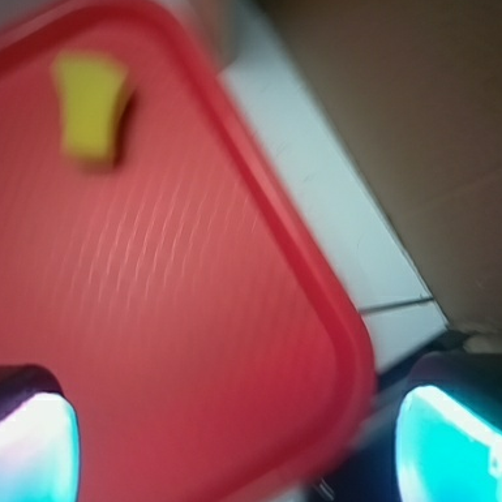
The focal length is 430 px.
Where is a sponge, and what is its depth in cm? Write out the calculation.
Pixel: (90, 80)
Endpoints: (61, 109), (123, 109)
Span in the image = 123 - 61 = 62 px
Real span ≈ 3.3 cm
Distance = focal length * real span / span in the image = 430 * 3.3 / 62 = 22.9 cm
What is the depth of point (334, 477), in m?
0.230
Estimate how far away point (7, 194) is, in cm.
25.4
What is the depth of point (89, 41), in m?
0.267
